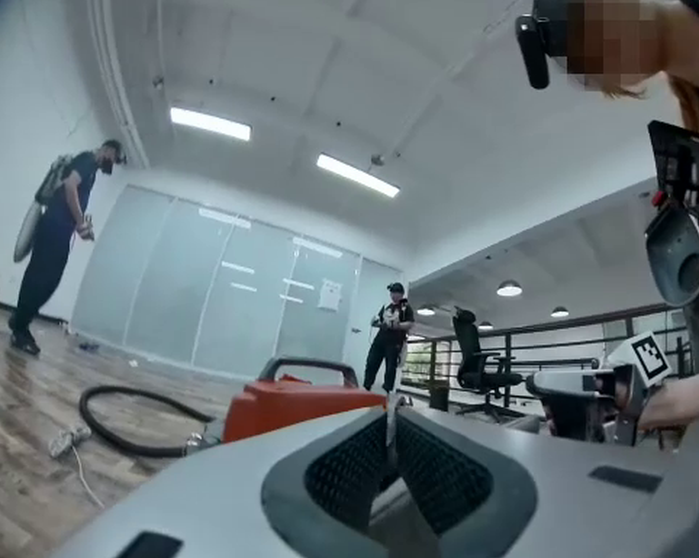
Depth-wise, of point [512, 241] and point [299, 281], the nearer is point [512, 241].
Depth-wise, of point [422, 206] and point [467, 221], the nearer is point [467, 221].
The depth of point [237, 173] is 3.78 m.
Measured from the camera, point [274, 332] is 3.34 m away.
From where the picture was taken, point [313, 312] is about 3.64 m away.
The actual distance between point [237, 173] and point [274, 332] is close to 2.94 m.
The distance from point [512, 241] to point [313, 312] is 3.21 m.
